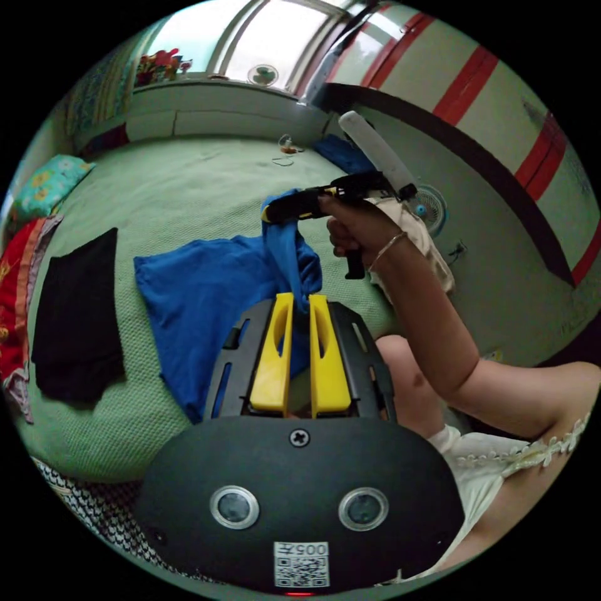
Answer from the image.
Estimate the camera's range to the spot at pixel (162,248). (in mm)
372
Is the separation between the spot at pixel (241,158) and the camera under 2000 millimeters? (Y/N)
Y
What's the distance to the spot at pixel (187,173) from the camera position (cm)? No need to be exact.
57
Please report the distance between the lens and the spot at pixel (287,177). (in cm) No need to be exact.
84
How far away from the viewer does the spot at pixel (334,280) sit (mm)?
541
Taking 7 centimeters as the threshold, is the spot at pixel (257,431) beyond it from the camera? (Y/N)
N
